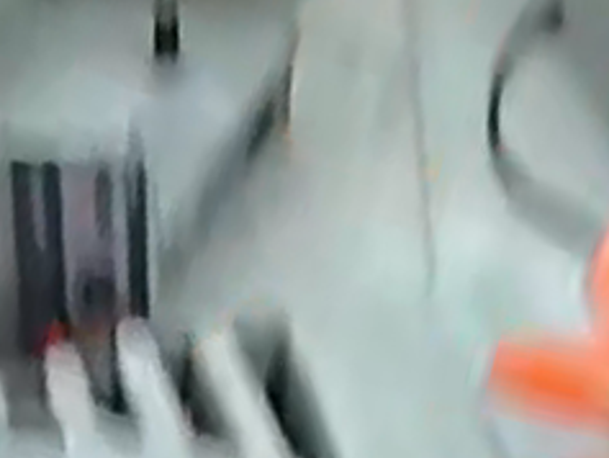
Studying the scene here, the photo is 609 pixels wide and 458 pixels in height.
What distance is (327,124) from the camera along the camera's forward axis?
1188 mm

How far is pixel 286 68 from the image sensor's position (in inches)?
45.06

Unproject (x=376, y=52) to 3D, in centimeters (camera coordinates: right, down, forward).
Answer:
(4.7, -11.7, 124.2)

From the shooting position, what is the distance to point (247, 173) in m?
1.154

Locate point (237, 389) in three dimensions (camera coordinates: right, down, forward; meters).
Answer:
(-0.027, 0.066, 0.751)

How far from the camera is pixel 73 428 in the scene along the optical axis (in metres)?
0.706

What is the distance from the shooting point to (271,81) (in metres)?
1.133

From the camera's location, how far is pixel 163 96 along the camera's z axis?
1091mm

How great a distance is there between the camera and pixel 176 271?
1005 millimetres

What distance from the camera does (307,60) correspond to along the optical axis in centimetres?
121.1

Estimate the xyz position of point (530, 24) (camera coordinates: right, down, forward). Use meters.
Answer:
(0.152, -0.138, 1.284)

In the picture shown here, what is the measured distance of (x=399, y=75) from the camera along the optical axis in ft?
4.071

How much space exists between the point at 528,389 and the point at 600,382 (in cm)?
1.6
